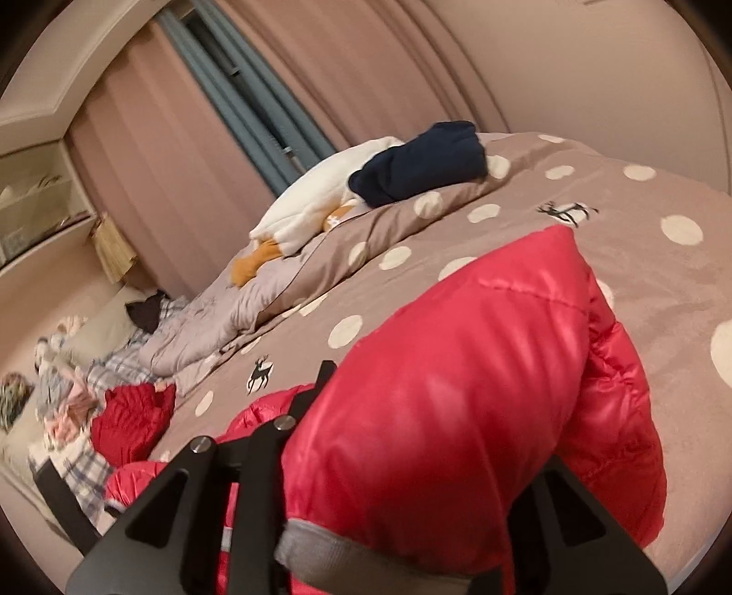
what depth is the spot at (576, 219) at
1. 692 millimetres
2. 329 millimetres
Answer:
2. 329 millimetres
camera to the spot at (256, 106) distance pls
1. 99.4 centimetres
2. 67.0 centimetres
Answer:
1. 99.4 centimetres
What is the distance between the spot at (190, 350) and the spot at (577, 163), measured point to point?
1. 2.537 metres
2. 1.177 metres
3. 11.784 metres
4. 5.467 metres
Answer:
2. 1.177 metres
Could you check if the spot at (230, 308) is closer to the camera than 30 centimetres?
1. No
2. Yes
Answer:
1. No
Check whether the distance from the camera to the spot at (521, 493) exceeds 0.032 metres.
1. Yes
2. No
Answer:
1. Yes
